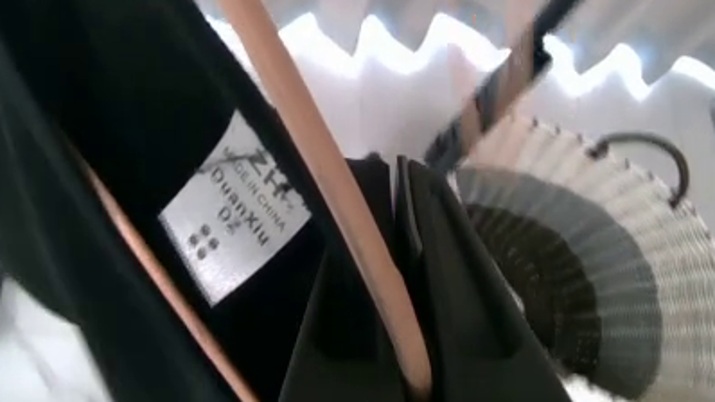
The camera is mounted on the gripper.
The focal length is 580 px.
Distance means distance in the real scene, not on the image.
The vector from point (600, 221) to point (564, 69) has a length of 565 mm.
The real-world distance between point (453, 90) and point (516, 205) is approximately 387 mm.
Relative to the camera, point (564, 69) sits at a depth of 1411 mm.
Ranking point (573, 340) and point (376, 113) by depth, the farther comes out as point (376, 113).
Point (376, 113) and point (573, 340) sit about 614 mm from each other.
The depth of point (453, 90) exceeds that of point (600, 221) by 354 mm.
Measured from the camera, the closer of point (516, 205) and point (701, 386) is point (701, 386).
